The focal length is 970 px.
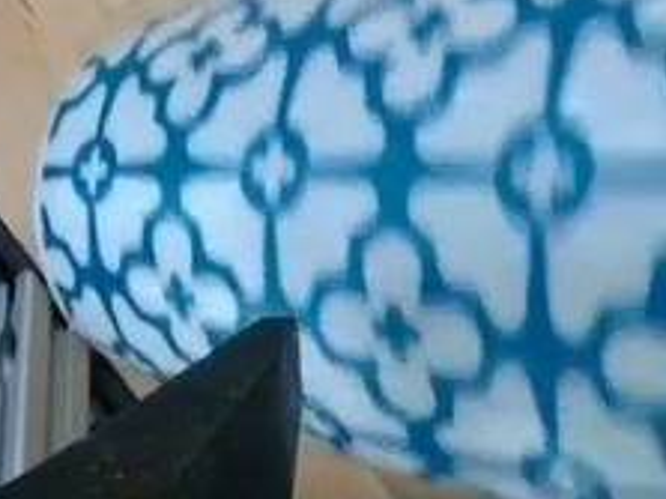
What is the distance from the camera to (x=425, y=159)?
0.110m

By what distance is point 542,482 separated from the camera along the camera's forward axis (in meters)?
0.112

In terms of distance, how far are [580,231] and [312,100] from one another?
1.57 inches

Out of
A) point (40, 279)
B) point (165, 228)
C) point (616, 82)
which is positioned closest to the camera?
point (616, 82)

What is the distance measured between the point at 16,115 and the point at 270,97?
0.438 ft

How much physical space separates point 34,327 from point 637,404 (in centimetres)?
19.9

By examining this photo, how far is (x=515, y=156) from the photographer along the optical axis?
0.103m

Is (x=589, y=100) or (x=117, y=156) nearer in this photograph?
(x=589, y=100)

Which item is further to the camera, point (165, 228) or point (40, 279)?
point (40, 279)

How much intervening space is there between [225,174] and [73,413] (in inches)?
6.10

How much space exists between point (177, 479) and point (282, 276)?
2.14 inches

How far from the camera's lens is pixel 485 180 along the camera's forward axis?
0.105 meters

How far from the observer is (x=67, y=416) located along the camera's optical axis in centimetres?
26.4

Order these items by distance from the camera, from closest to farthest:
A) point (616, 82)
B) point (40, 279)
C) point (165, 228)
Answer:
point (616, 82) < point (165, 228) < point (40, 279)

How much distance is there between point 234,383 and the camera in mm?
89

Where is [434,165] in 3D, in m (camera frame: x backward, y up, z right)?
(-0.109, 0.010, 0.012)

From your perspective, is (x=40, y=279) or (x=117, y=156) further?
(x=40, y=279)

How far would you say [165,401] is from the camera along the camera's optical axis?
0.282 ft

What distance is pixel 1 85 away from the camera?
23.7 cm

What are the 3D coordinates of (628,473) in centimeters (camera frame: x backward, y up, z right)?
(-10.4, -2.4, 3.2)

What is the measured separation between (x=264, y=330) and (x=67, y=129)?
2.56 inches

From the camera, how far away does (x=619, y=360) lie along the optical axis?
0.099 meters

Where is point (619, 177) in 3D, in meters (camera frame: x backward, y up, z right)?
(-0.097, 0.007, 0.029)
